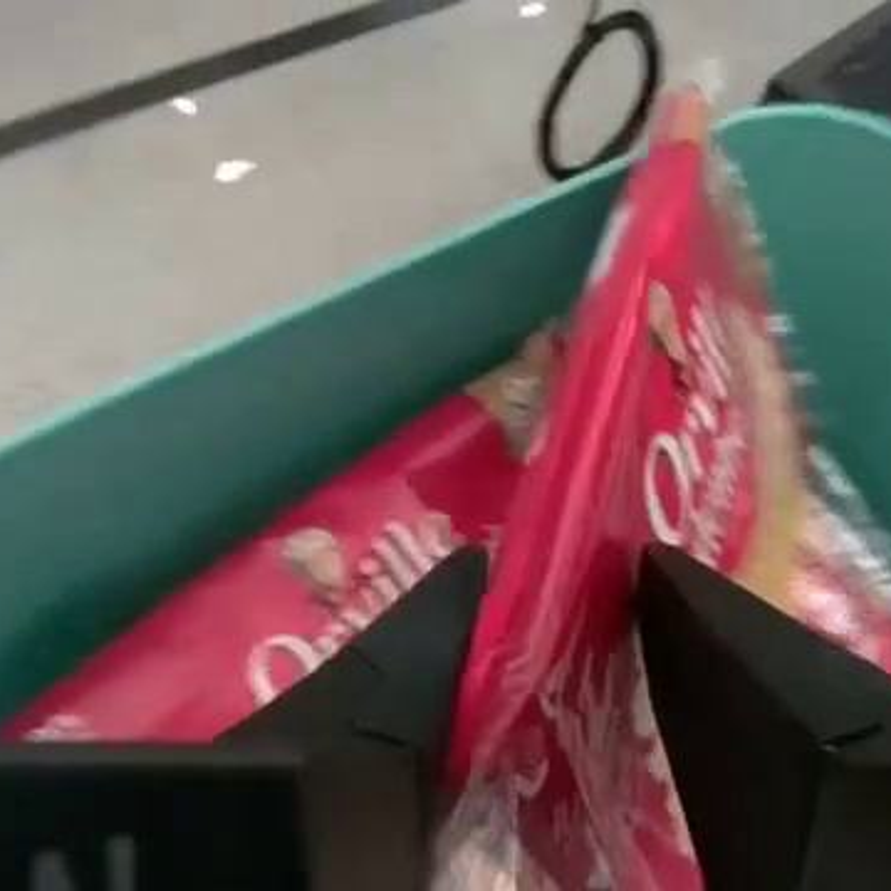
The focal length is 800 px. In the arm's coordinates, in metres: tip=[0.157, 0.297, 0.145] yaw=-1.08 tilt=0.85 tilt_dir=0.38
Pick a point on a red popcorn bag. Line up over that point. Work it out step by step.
Red popcorn bag: at (652, 424)
Going straight down, the gripper lands at: (570, 593)
Error right in the picture ≈ 0.010 m
Error up in the picture ≈ 0.022 m
Picture right, in the arm's axes = (cos(yaw), sin(yaw)) = (cos(-1.08), sin(-1.08)) = (0.471, -0.882)
Picture up, in the arm's axes = (-sin(yaw), cos(yaw)) = (0.882, 0.471)
Move = error right · picture right + error up · picture up = 0.010 · (0.471, -0.882) + 0.022 · (0.882, 0.471) = (0.024, 0.002) m
New position = tip + move = (0.157, 0.297) + (0.024, 0.002) = (0.181, 0.299) m
Length of the move = √(0.024² + 0.002²) = 0.024 m
Lined up already (within 0.02 m)? 0.024 ≥ 0.02, so no
